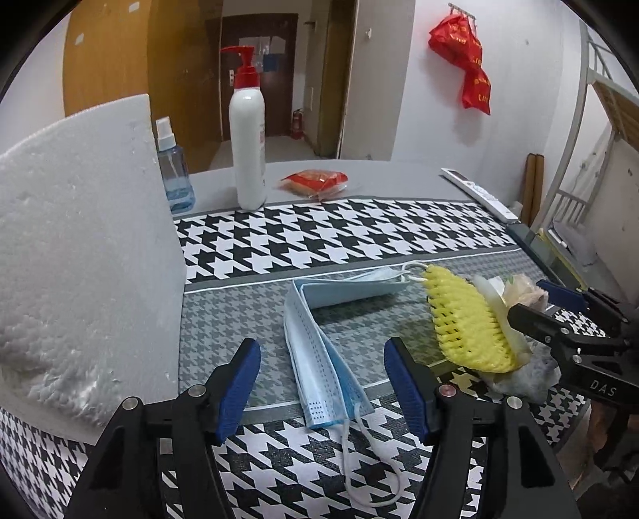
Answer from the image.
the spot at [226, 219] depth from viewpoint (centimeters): 26.7
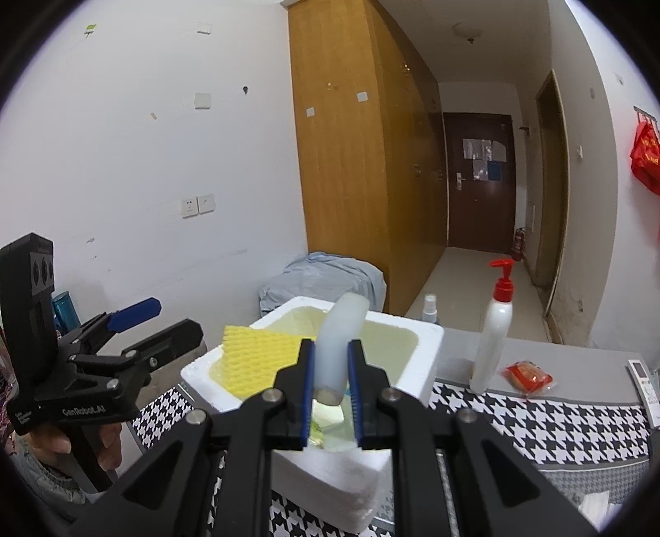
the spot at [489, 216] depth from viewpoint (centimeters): 302.3
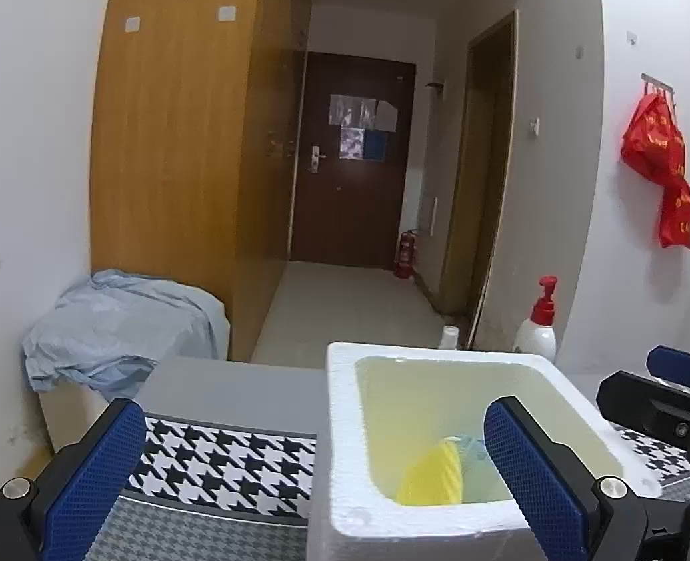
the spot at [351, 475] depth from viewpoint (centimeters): 16.4
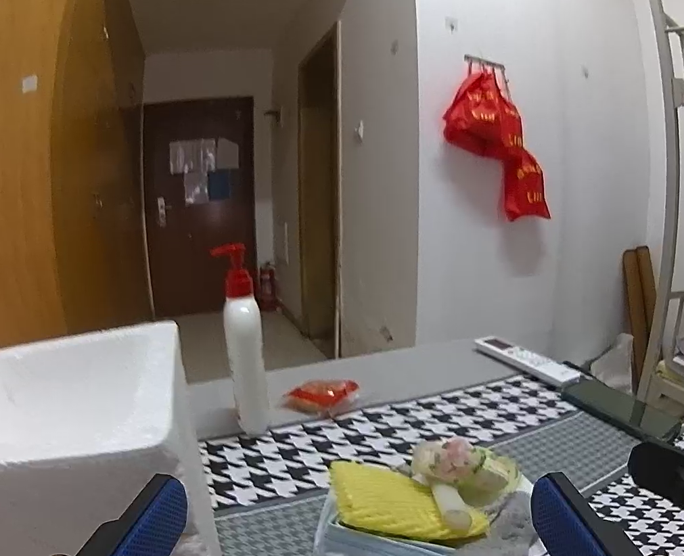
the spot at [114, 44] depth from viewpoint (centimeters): 193.0
